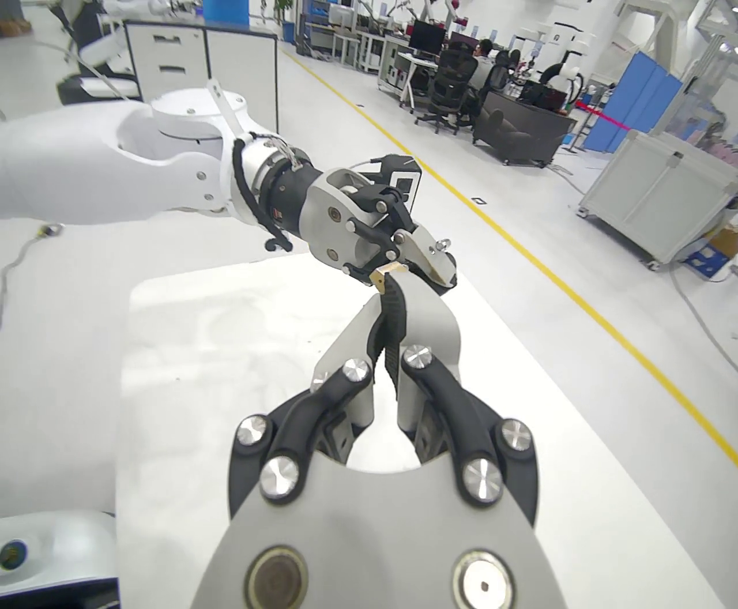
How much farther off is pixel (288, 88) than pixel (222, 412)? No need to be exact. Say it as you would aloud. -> three hundred sixty-nine centimetres
